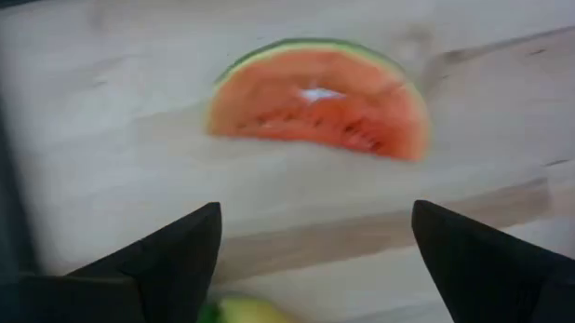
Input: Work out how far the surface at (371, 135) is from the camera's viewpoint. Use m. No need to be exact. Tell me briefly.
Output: The z-distance from the camera to the surface at (371, 135) is 0.20 metres.
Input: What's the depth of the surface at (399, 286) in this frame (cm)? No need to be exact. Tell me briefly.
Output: The surface at (399, 286) has a depth from the camera of 22 centimetres.
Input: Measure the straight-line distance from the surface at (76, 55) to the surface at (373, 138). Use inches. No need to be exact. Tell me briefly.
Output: Between the surface at (76, 55) and the surface at (373, 138), the distance is 9 inches.
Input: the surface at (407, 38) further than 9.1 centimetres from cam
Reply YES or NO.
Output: YES
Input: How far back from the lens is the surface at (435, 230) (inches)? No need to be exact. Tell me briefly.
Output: The surface at (435, 230) appears at a camera distance of 4 inches.
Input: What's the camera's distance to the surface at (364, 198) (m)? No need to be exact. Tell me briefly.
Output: From the lens, the surface at (364, 198) is about 0.22 metres away.
